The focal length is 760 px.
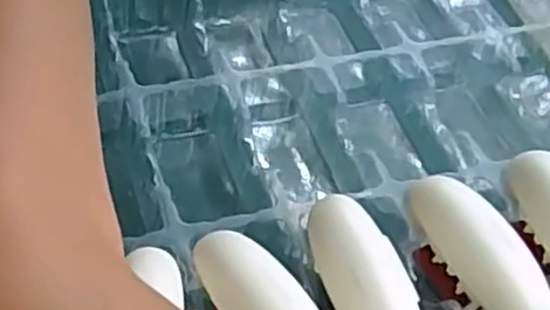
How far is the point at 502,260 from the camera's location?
284 millimetres

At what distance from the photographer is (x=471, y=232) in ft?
0.944

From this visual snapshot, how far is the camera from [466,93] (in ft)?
1.283

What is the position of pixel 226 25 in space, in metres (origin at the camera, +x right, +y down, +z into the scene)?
(-0.025, -0.067, 0.391)

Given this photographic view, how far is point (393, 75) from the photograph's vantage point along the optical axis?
14.85 inches

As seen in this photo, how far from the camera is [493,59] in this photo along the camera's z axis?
1.295 feet

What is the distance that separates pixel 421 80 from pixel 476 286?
119 mm

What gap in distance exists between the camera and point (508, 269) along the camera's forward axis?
28.2 centimetres

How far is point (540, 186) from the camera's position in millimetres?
307

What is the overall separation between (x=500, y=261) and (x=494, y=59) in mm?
142

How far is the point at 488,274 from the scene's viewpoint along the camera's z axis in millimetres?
284

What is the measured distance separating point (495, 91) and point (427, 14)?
0.224 ft

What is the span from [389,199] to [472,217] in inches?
1.24

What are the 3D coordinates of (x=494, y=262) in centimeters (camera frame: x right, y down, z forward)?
(7.8, 3.9, 28.4)

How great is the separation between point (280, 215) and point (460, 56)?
0.157 m

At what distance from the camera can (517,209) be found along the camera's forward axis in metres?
0.311

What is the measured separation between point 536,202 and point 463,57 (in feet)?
0.362

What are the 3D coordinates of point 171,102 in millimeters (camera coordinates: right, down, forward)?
(-45, -23, 329)
